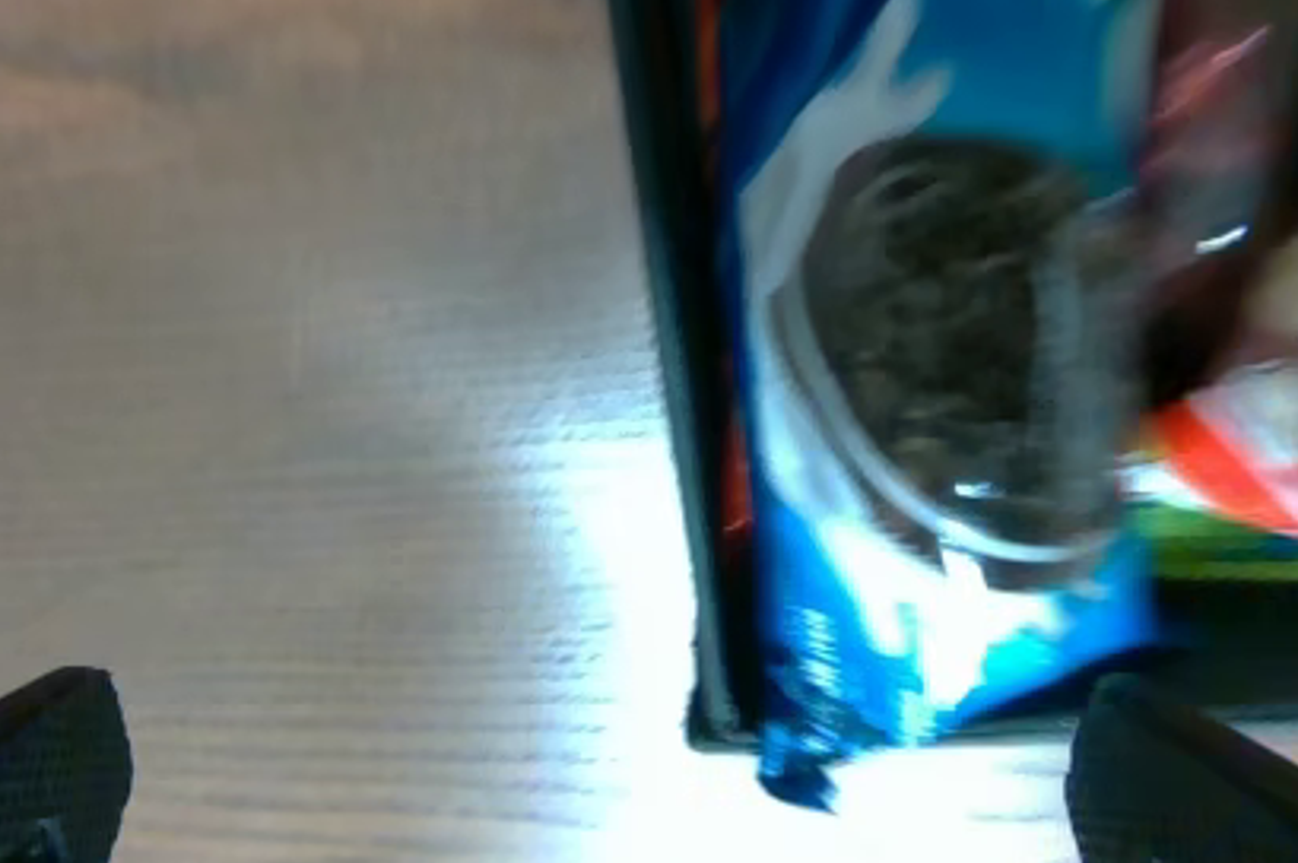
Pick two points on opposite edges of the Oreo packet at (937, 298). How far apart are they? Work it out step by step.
Physical span ≈ 3.6 cm
Opposite edges: (731, 298), (1134, 298)
Span in the image = 1134 − 731 = 403 px
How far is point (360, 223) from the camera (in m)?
0.19
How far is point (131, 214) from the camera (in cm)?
19.9
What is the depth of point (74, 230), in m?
0.20
